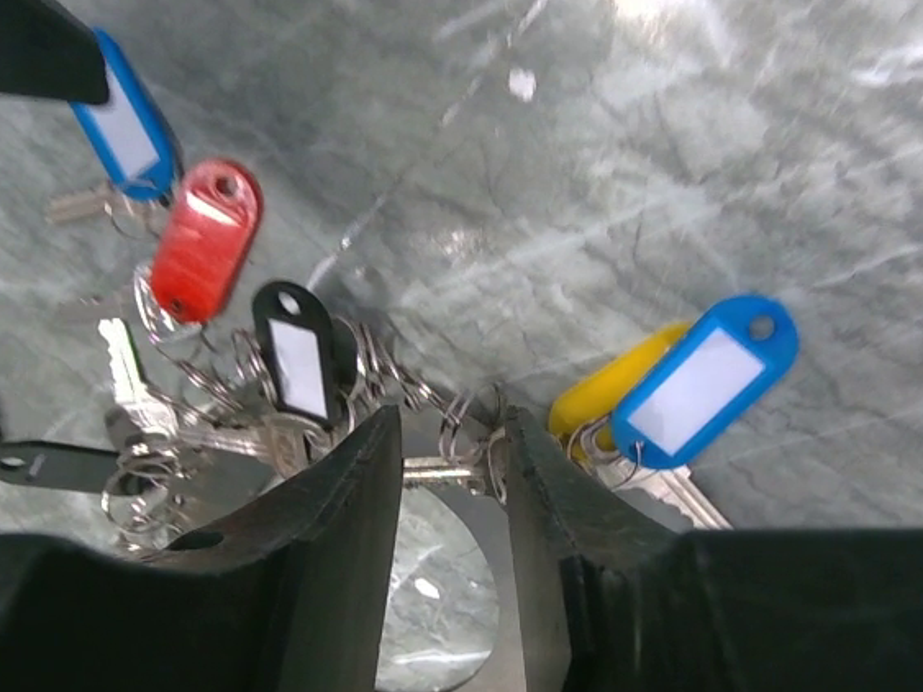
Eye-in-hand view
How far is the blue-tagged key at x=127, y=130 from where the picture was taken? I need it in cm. 17.3 cm
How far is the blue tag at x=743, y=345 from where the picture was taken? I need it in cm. 14.1 cm
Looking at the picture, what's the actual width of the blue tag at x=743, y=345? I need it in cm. 2.1 cm
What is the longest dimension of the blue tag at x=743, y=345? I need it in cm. 4.8 cm
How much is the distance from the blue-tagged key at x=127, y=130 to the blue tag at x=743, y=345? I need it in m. 0.167 m
